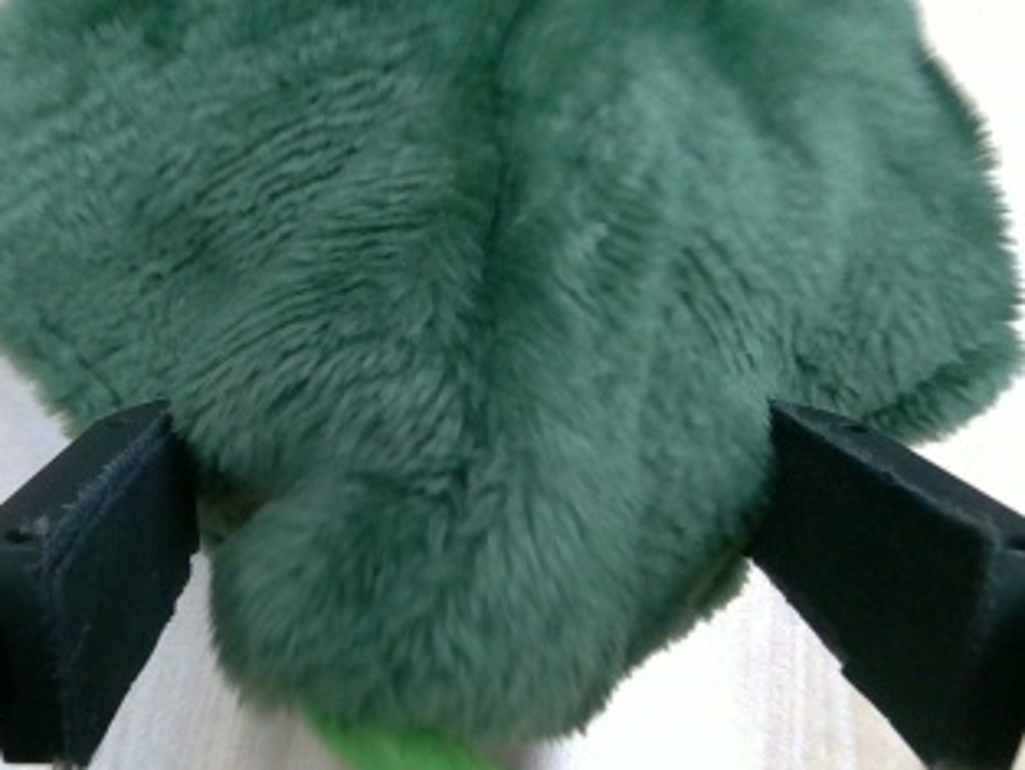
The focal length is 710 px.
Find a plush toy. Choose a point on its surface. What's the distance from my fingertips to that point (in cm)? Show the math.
Where the fingertips would meet: at (470, 440), depth ≈ 11.4 cm
Plush toy: at (486, 345), depth ≈ 7.4 cm
Ahead = object depth − fingertip depth = 7.4 − 11.4 = -4.0 cm
Right of the fingertips ≈ -0.2 cm
Down from the fingertips ≈ -1.2 cm
Distance = √(ahead² + right² + down²) = √((-4.0)² + (-0.2)² + (-1.2)²) = 4.2 cm
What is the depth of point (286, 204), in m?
0.082
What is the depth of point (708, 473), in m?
0.081
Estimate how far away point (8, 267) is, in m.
0.091
